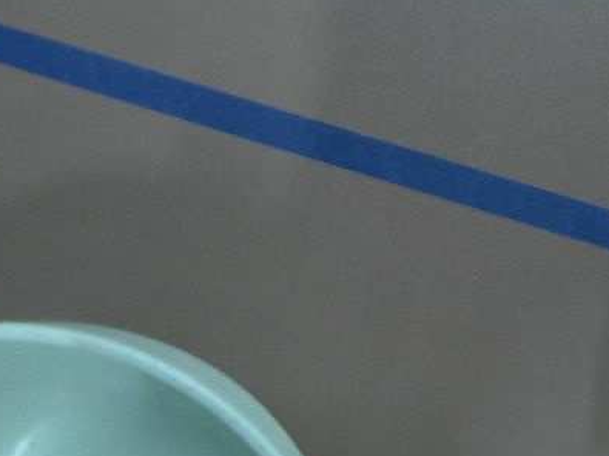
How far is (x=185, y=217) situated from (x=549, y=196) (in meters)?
0.10

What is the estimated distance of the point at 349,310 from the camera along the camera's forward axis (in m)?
0.19

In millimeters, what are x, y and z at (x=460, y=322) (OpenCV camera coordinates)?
(41, 25, 186)

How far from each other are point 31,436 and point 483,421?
118 millimetres

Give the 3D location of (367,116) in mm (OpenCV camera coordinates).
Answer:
(17, -29, 185)

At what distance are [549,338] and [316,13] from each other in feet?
0.34

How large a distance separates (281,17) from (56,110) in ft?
0.21

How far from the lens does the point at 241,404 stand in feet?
0.48

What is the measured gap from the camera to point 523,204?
181mm

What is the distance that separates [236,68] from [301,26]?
0.066ft

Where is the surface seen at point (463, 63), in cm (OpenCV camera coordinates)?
(4.1, -4.2, 18.0)

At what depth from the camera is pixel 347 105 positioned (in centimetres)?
18.5

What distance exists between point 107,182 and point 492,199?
0.336 ft

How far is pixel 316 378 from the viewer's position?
7.56 inches

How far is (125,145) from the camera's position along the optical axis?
194 millimetres

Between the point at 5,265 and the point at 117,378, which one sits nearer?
the point at 117,378

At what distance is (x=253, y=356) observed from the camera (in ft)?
0.64

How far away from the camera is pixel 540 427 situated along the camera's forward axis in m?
0.18

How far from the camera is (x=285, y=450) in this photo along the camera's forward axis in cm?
14.5
